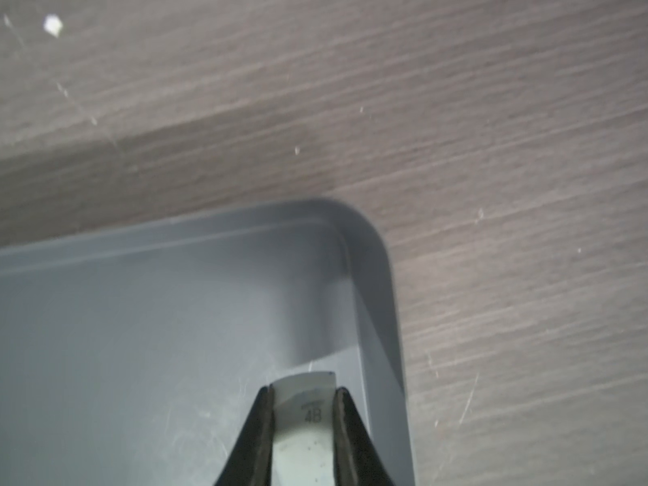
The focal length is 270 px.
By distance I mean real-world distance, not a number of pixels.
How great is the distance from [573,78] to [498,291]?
96mm

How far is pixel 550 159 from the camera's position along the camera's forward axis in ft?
0.44

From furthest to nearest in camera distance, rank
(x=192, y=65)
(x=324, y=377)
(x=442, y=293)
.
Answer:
1. (x=442, y=293)
2. (x=192, y=65)
3. (x=324, y=377)

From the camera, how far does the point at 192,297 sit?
0.13m

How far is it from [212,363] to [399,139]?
5.33 inches

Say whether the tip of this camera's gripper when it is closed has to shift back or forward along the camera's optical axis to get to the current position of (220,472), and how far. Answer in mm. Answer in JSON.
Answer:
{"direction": "back", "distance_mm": 33}

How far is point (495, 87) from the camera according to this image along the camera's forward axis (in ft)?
0.42

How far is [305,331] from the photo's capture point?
0.437 feet

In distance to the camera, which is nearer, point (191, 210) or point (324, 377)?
point (324, 377)

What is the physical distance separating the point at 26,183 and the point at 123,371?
95mm

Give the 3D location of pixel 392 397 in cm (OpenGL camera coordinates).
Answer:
(3.5, -7.4, -14.3)

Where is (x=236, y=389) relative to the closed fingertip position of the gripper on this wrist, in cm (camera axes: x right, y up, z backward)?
(-3.9, -1.7, -4.0)

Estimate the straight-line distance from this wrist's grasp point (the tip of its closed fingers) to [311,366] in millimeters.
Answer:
42

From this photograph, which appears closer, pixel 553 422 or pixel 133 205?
pixel 133 205

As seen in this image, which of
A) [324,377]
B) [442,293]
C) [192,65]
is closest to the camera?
[324,377]

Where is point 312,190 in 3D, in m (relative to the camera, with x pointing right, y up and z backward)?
(-0.006, 0.023, -0.128)

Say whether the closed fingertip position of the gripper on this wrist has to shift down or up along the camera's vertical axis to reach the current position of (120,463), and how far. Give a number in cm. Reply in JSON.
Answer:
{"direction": "down", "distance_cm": 5.8}

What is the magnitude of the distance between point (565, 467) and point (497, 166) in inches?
6.21

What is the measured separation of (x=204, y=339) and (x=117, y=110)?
106mm

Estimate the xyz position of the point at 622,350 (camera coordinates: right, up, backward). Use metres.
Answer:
(0.153, -0.052, -0.150)

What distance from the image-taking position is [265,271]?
0.420 ft

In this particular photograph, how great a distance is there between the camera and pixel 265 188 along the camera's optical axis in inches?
4.97

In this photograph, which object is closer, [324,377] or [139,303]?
[324,377]

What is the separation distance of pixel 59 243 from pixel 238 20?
12.7cm

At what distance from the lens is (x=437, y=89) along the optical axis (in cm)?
12.8

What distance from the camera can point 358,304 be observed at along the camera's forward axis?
13.4cm

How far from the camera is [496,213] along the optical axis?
137mm
